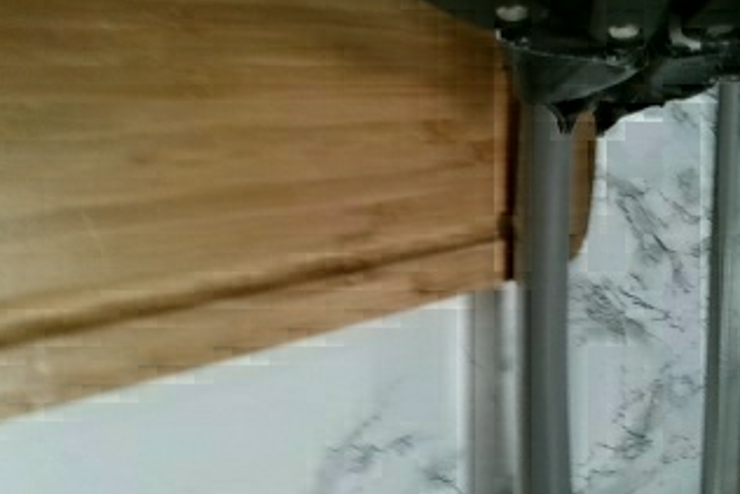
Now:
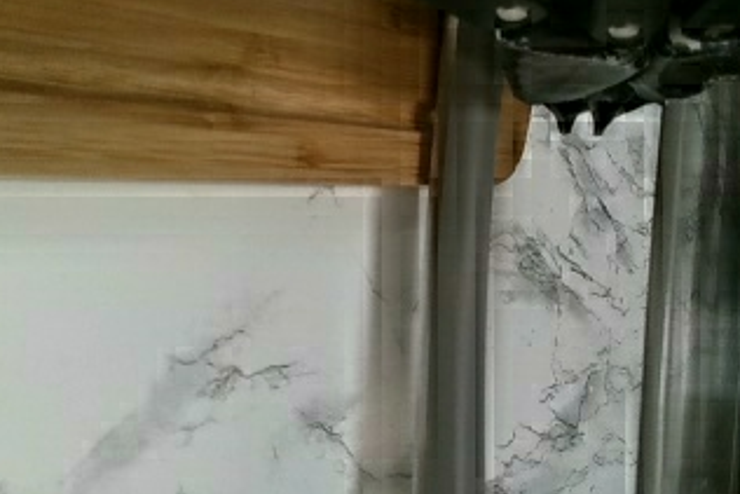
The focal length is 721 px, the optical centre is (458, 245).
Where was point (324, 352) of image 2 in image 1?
[437, 419]
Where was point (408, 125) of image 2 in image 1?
[494, 234]
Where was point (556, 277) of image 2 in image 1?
[620, 313]
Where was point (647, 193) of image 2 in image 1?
[698, 218]
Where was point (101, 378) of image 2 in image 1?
[282, 474]
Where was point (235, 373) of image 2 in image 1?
[372, 450]
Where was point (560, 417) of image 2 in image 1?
[630, 431]
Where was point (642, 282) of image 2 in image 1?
[698, 297]
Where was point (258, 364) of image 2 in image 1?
[388, 439]
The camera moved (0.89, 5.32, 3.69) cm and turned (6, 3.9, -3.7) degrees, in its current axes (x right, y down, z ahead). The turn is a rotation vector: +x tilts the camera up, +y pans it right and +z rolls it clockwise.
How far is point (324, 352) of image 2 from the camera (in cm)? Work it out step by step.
Same point in image 1: (437, 419)
Lens distortion: small
Without the rotation = (437, 419) rotated by (-6, -3.9, 3.7) degrees = (372, 499)
Shift in y = 499 - 352 = 147 px
Pixels from centre = 499 - 245 = 254 px
Depth = (focal length × move down - pixels from centre × move ahead) / shift = (721 × 5.32 - 254 × 3.69) / 147 = (3835.72 - 937.26) / 147 = 2898.46 / 147 = 19.7 cm
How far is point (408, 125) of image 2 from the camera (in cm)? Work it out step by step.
Same point in image 1: (494, 234)
Lens distortion: small
Without the rotation = (494, 234) rotated by (-6, -3.9, 3.7) degrees = (443, 310)
Shift in y = 310 - 125 = 185 px
Pixels from centre = 310 - 245 = 65 px
Depth = (focal length × move down - pixels from centre × move ahead) / shift = (721 × 5.32 - 65 × 3.69) / 185 = (3835.72 - 239.85) / 185 = 3595.87 / 185 = 19.4 cm
